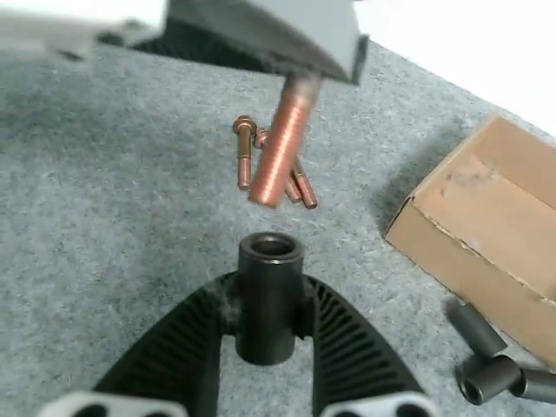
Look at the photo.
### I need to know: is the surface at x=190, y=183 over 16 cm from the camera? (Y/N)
Y

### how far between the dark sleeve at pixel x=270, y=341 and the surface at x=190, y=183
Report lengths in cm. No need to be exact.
about 22 cm

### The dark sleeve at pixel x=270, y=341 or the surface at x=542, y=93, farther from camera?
the surface at x=542, y=93

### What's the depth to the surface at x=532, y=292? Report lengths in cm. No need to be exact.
about 24 cm

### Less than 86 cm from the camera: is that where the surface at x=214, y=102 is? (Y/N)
Y

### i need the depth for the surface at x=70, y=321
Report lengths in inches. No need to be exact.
about 9 in

